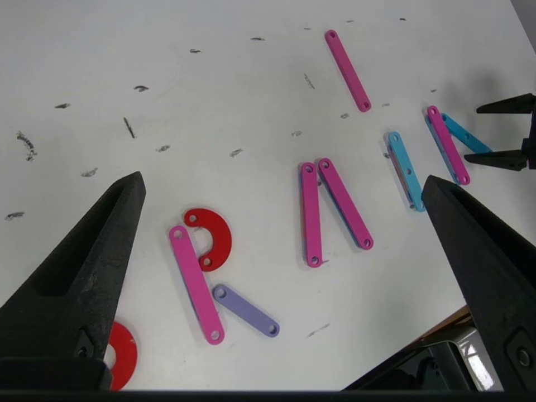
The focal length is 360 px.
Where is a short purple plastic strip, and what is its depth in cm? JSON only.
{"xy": [225, 295], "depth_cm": 39.1}
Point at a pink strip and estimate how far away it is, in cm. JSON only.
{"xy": [200, 296], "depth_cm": 37.7}
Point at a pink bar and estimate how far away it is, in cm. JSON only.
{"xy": [310, 182], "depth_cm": 45.0}
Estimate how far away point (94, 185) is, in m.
0.38
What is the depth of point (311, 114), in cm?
48.5
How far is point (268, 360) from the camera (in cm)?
39.9
